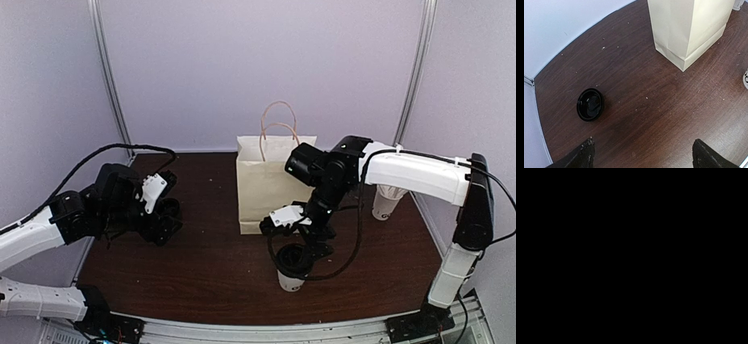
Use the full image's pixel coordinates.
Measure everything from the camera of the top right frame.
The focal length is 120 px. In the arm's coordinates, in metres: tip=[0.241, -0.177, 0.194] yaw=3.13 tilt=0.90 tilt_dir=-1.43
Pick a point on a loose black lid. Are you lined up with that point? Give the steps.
Loose black lid: at (590, 104)
Spot straight below the gripper: (658, 143)
Offset right in the picture ~ -0.183 m
Offset up in the picture ~ 0.094 m
Picture right, in the arm's axes = (cos(yaw), sin(yaw)) = (cos(3.13), sin(3.13)) = (-1.000, 0.012)
Picture up, in the arm's axes = (-sin(yaw), cos(yaw)) = (-0.012, -1.000)
Move = offset right * picture right + offset up * picture up = -0.183 * (-1.000, 0.012) + 0.094 * (-0.012, -1.000) = (0.182, -0.096) m
Target = tip + move = (0.241, -0.177) + (0.182, -0.096) = (0.423, -0.273) m
Length of the move = sqrt(0.182**2 + (-0.096)**2) = 0.206 m
Lined up (within 0.02 m)? 0.206 >= 0.02, so no
